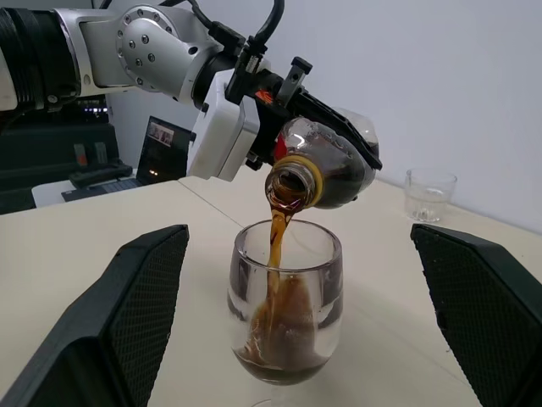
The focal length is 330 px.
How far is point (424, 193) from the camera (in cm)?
56.1
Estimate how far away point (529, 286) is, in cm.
6.6
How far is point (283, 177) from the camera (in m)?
0.163
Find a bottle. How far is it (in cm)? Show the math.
Pixel: (318, 171)
Edge pixels: (311, 206), (334, 131)
Apparent size = sqrt((334 - 311)^2 + (206 - 131)^2) = 78 px
Physical size: about 4.3 cm
Depth = focal length * physical size / apparent size = 330 * 4.3 / 78 = 18.2 cm
